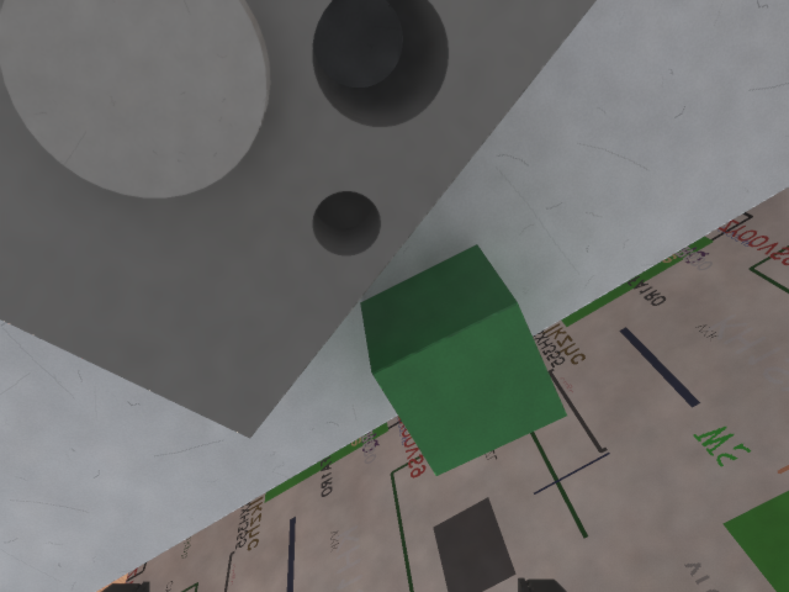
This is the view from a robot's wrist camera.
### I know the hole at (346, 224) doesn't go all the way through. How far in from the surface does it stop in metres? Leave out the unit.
0.019

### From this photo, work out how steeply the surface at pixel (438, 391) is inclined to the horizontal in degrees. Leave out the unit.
0

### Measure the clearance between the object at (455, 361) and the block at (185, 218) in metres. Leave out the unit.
0.024

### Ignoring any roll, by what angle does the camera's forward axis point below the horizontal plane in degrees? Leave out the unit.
63

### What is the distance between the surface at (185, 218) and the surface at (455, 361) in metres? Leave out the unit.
0.089

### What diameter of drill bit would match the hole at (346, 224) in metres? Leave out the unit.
0.016

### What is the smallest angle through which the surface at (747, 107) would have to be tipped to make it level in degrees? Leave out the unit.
0

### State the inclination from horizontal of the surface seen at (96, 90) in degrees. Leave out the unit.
0

